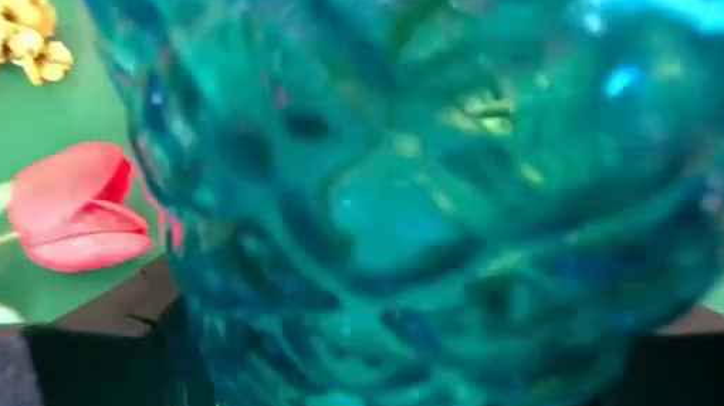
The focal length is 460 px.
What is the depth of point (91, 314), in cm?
6.1
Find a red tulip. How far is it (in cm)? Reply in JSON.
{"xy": [83, 233], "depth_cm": 16.8}
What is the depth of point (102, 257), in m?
0.17
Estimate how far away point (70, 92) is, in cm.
27.0
